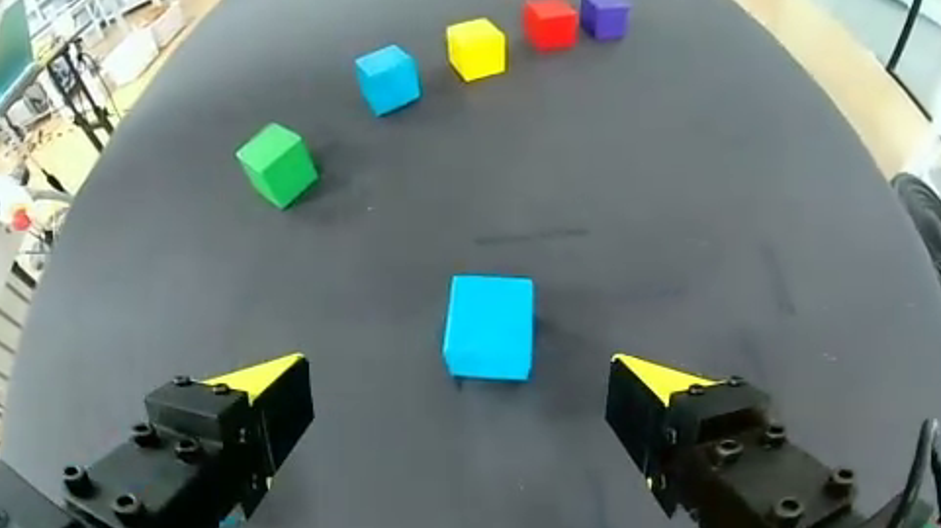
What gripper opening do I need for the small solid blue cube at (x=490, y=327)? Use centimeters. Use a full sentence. For the small solid blue cube at (x=490, y=327), the width is 3.0 cm.
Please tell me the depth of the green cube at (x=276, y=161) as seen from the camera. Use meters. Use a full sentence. The camera sees the green cube at (x=276, y=161) at a depth of 0.194 m.
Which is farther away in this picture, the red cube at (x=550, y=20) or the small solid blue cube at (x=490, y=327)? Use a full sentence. Between the red cube at (x=550, y=20) and the small solid blue cube at (x=490, y=327), the one lying at greater depth is the red cube.
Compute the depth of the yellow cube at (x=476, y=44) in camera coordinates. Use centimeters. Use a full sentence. Relative to the camera, the yellow cube at (x=476, y=44) sits at a depth of 25.5 cm.
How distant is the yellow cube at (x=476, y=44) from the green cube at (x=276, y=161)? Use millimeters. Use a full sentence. Measured in 3D, the distance from the green cube at (x=276, y=161) to the yellow cube at (x=476, y=44) is 146 mm.
